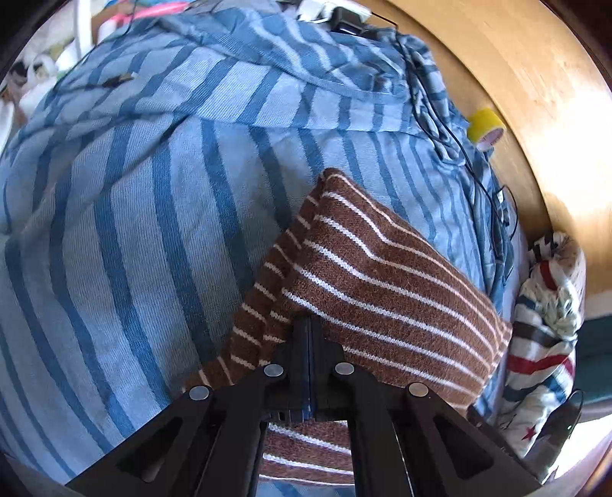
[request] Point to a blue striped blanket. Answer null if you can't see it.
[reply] (x=134, y=214)
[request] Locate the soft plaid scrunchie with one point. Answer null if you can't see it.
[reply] null
